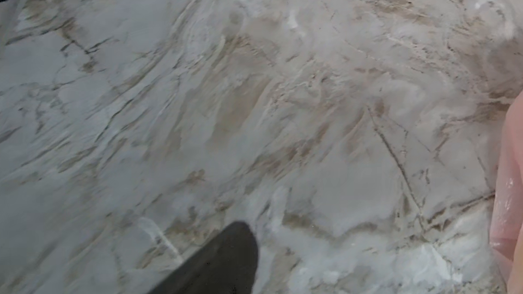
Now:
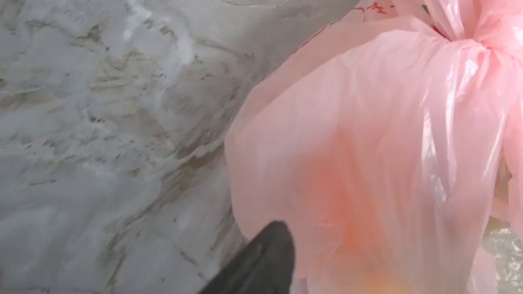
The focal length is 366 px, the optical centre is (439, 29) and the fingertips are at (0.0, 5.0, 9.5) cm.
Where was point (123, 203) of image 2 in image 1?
[454, 106]
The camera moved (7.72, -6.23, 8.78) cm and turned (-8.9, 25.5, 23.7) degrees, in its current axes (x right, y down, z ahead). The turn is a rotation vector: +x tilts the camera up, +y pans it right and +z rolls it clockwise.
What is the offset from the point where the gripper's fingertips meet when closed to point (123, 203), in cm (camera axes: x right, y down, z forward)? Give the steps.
Same point in image 1: (454, 106)
Lens distortion: small
Without the rotation = (454, 106) rotated by (8.9, -25.5, -23.7) degrees = (309, 74)
Parallax in x = 309 - 123 = 186 px
Pixels from centre = 309 - 439 = -130 px
Depth = (focal length * move right - pixels from centre * move ahead) / parallax = (366 * 7.72 - (-130) * 8.78) / 186 = (2825.52 - (-1141.4)) / 186 = 3966.92 / 186 = 21.3 cm
Right of the camera ~ -18.4 cm
Down from the camera ~ 9.4 cm
Offset = (right, down, depth) - fingertips = (-18.4, 9.4, 21.3) - (0.0, 5.0, 9.5) = (-18.4, 4.4, 11.8) cm
Between the fingers? no
